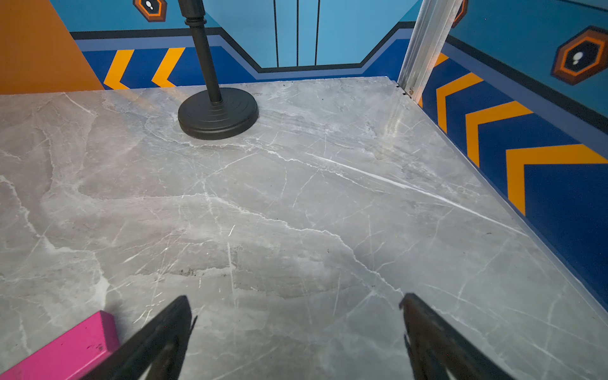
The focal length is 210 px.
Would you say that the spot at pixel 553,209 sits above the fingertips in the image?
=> yes
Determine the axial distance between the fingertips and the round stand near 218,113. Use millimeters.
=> approximately 248 millimeters
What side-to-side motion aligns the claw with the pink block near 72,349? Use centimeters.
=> left 14.5 centimeters
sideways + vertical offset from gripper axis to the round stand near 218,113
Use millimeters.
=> left 114 millimeters, then up 38 millimeters
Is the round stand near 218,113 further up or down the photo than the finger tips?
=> up
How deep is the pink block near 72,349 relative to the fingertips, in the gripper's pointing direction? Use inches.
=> approximately 0.6 inches
